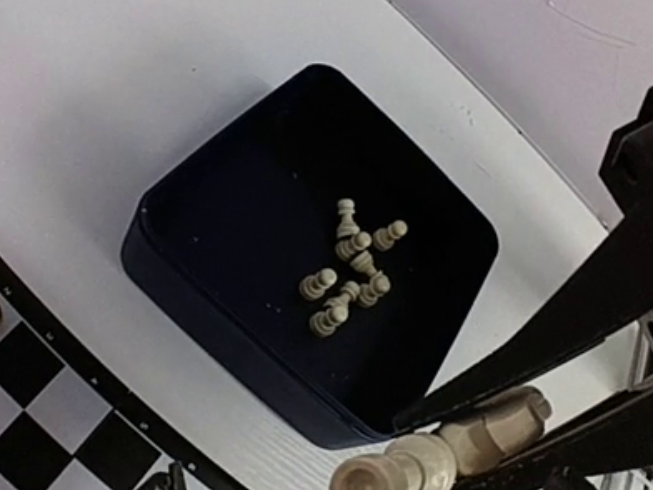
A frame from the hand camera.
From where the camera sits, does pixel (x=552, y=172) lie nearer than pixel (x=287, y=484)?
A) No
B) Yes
A
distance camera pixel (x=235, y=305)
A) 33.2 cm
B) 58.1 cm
A
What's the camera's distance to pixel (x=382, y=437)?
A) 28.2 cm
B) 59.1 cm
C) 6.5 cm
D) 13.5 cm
A
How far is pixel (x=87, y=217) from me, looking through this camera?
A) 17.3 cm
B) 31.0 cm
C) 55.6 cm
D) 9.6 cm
B
